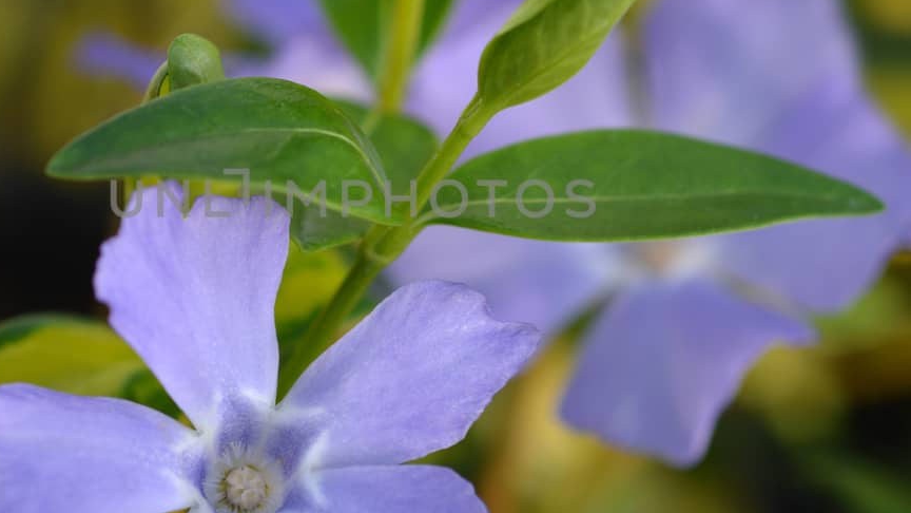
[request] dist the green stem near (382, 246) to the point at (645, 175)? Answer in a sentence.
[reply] The real-world distance between the green stem near (382, 246) and the point at (645, 175) is approximately 21 millimetres.
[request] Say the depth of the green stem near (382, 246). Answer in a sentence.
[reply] The green stem near (382, 246) has a depth from the camera of 178 millimetres.
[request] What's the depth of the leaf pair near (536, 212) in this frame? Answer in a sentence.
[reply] The distance from the camera to the leaf pair near (536, 212) is 180 millimetres.
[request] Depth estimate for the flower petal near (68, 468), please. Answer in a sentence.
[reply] The estimated depth of the flower petal near (68, 468) from the camera is 167 millimetres.
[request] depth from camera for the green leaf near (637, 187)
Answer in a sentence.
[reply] The green leaf near (637, 187) is at a depth of 179 millimetres.
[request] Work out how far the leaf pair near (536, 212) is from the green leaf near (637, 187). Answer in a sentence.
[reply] The actual distance between the leaf pair near (536, 212) and the green leaf near (637, 187) is close to 8 millimetres.
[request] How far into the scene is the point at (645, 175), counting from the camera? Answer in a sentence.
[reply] The point at (645, 175) sits 180 millimetres from the camera.
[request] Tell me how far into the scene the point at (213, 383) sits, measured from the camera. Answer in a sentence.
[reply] The depth of the point at (213, 383) is 179 millimetres.
